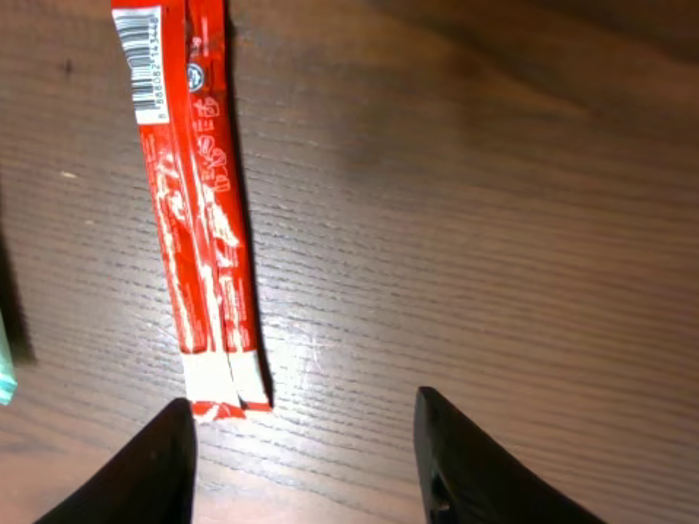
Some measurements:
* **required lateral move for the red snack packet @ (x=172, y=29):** left
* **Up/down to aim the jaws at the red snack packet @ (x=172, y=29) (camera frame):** up
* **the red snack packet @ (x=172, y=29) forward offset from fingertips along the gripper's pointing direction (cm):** 8
